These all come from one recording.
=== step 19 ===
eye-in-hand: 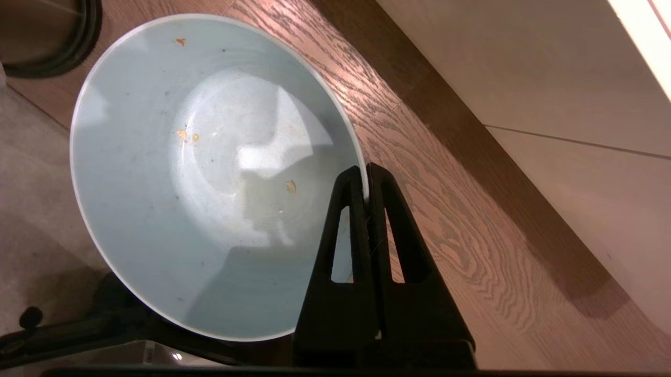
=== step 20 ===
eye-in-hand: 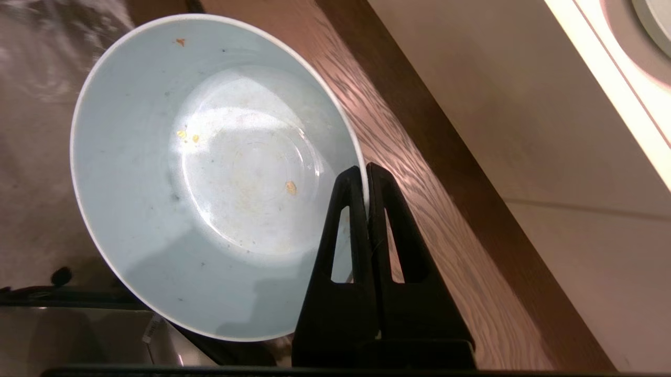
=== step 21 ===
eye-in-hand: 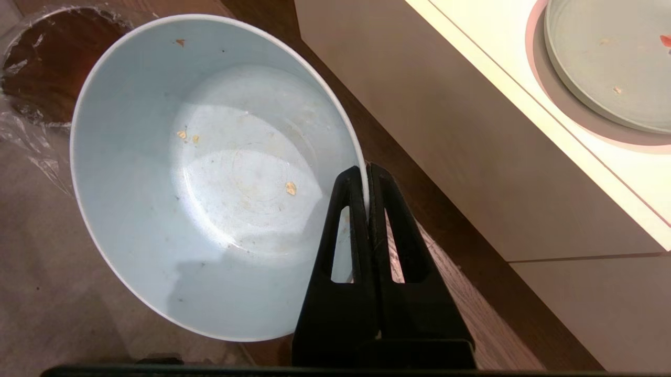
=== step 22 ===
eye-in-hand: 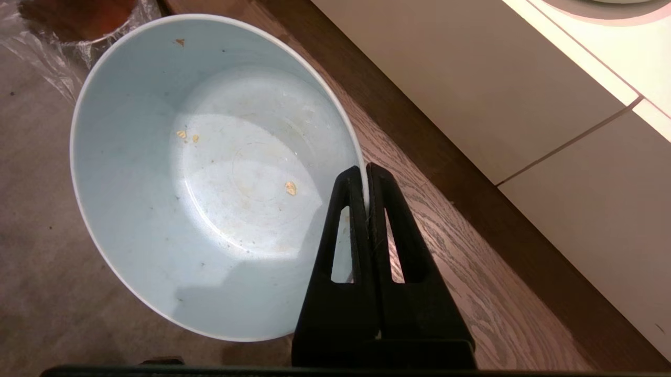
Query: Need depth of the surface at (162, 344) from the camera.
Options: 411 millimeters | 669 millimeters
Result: 669 millimeters
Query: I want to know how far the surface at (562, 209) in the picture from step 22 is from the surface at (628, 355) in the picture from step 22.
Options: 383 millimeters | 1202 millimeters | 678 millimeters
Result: 383 millimeters
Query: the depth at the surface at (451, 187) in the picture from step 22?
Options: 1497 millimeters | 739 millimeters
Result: 739 millimeters
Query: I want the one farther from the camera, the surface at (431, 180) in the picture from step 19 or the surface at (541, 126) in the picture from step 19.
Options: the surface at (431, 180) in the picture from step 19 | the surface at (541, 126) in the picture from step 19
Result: the surface at (431, 180) in the picture from step 19
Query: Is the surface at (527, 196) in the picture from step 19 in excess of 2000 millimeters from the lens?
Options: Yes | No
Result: No
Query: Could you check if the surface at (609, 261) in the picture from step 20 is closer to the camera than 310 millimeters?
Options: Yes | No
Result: No
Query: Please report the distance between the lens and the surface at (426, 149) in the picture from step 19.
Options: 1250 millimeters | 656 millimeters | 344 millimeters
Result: 656 millimeters
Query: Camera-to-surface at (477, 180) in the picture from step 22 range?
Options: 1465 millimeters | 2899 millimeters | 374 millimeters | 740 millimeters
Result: 740 millimeters
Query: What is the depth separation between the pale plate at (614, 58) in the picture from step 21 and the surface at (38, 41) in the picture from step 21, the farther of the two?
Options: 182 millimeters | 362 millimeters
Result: 182 millimeters
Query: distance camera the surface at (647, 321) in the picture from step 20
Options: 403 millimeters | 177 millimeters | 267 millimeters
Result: 403 millimeters
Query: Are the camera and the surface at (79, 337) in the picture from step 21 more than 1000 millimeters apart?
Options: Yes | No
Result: No
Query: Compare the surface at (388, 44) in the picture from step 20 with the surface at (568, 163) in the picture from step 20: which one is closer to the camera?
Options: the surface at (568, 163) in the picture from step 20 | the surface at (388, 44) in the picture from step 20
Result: the surface at (568, 163) in the picture from step 20
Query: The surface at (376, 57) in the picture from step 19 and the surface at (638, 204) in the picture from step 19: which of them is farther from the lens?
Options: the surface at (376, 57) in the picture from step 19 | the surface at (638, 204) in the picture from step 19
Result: the surface at (376, 57) in the picture from step 19
